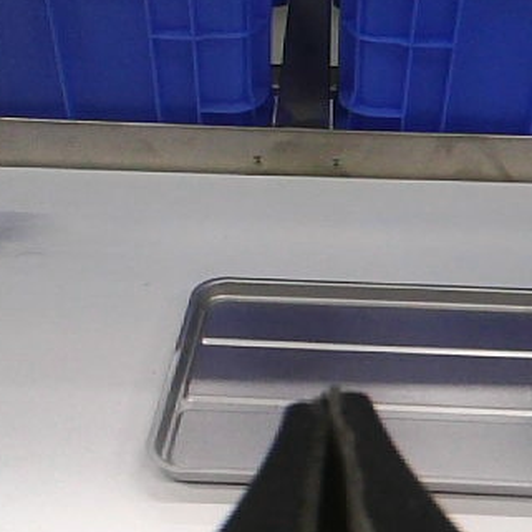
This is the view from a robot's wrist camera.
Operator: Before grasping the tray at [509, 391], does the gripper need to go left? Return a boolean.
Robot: false
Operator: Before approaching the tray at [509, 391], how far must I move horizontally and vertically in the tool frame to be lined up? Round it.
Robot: right by 9 cm / down by 14 cm
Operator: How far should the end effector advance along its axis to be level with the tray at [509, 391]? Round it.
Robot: 24 cm
